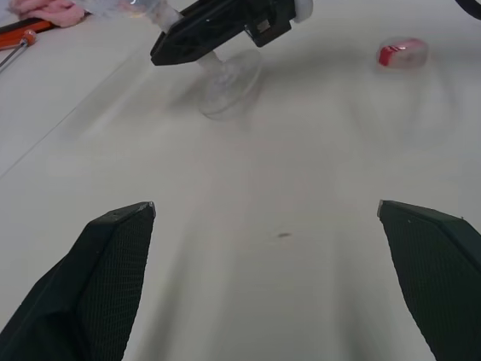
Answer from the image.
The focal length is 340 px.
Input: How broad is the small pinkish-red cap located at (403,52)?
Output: 3.9 centimeters.
